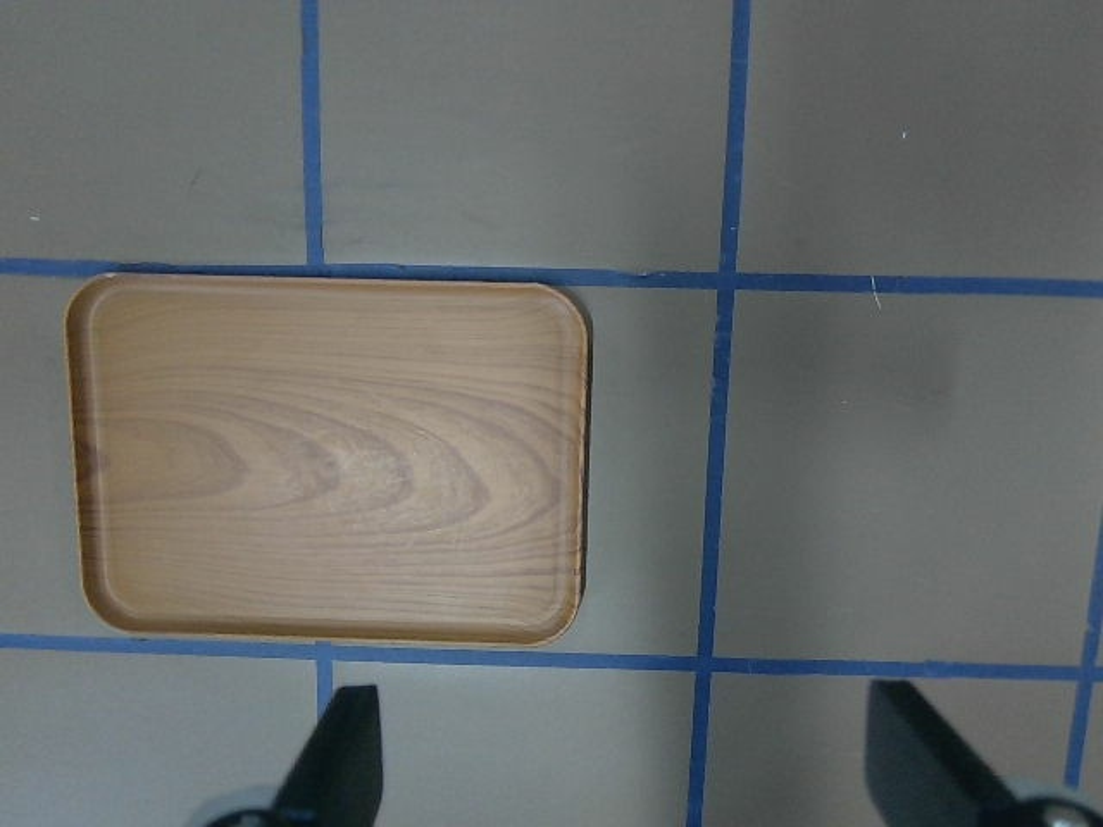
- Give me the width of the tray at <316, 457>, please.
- About 31.2 centimetres.
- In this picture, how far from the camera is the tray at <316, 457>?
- About 48.9 centimetres.
